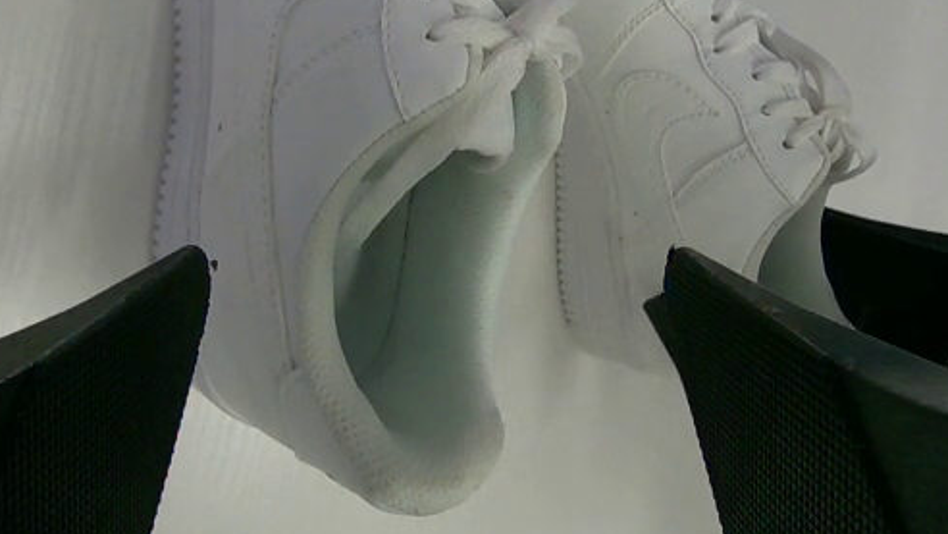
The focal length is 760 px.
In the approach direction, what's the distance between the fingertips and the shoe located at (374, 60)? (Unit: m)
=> 0.047 m
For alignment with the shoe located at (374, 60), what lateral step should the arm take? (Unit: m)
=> left by 0.013 m
